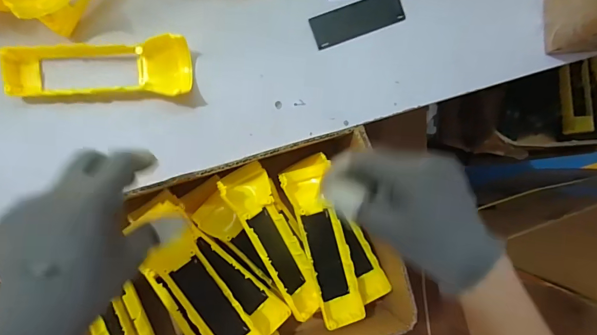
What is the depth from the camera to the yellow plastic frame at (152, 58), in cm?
34.4
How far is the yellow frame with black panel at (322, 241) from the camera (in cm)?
38.2
